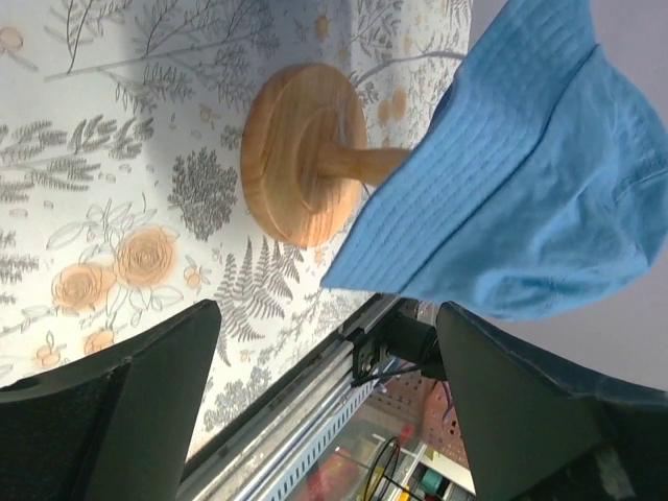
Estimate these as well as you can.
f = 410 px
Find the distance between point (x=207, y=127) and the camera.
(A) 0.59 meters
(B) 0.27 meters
B
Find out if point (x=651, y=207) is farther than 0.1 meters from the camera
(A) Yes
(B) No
A
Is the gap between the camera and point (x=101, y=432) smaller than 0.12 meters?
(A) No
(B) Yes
B
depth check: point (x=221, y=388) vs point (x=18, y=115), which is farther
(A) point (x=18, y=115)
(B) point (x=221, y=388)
B
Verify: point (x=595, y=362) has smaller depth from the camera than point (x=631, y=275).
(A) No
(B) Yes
A
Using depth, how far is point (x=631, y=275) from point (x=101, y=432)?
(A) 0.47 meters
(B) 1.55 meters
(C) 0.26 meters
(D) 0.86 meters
C
